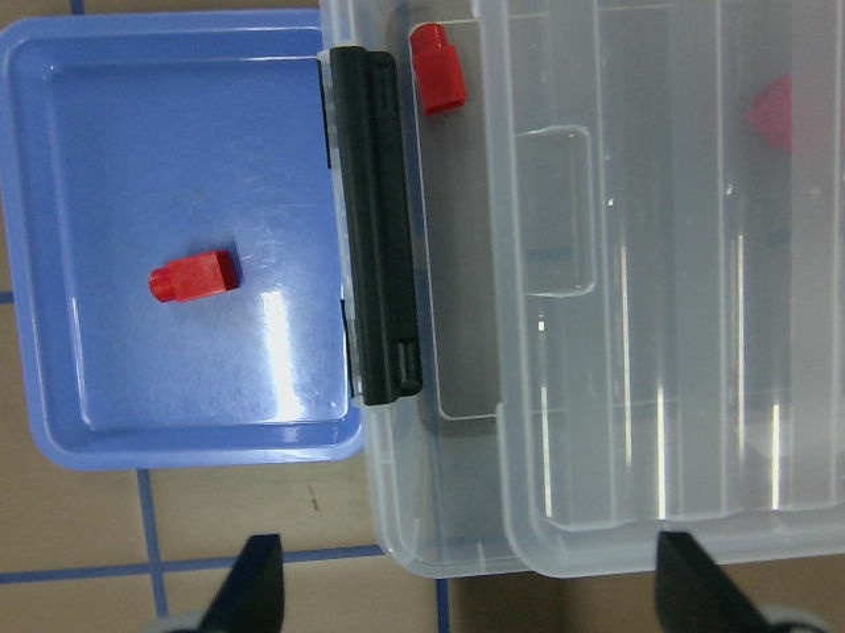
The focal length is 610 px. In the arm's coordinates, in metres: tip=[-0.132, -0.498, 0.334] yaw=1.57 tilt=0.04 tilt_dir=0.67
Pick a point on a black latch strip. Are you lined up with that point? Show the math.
Black latch strip: pixel (365, 82)
Going straight down, the gripper lands at: (431, 334)
Error right in the picture ≈ -0.035 m
Error up in the picture ≈ 0.154 m
Picture right, in the arm's axes = (cos(yaw), sin(yaw)) = (cos(1.57), sin(1.57)) = (0.001, 1.000)
Picture up, in the arm's axes = (-sin(yaw), cos(yaw)) = (-1.000, 0.001)
Move = error right × picture right + error up × picture up = -0.035 × (0.001, 1.000) + 0.154 × (-1.000, 0.001) = (-0.154, -0.035) m
Goal = tip + move = (-0.132, -0.498) + (-0.154, -0.035) = (-0.286, -0.533) m
Length of the move = √((-0.154)² + (-0.035)²) = 0.158 m
Lined up (within 0.02 m)? 0.158 ≥ 0.02, so no
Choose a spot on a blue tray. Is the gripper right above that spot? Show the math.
Blue tray: pixel (163, 141)
Going straight down, the gripper lands at: (431, 334)
Error right in the picture ≈ -0.201 m
Error up in the picture ≈ 0.152 m
Picture right, in the arm's axes = (cos(yaw), sin(yaw)) = (cos(1.57), sin(1.57)) = (0.001, 1.000)
Picture up, in the arm's axes = (-sin(yaw), cos(yaw)) = (-1.000, 0.001)
Move = error right × picture right + error up × picture up = -0.201 × (0.001, 1.000) + 0.152 × (-1.000, 0.001) = (-0.152, -0.201) m
Goal = tip + move = (-0.132, -0.498) + (-0.152, -0.201) = (-0.284, -0.699) m
Length of the move = √((-0.152)² + (-0.201)²) = 0.252 m
Lined up (within 0.02 m)? 0.252 ≥ 0.02, so no
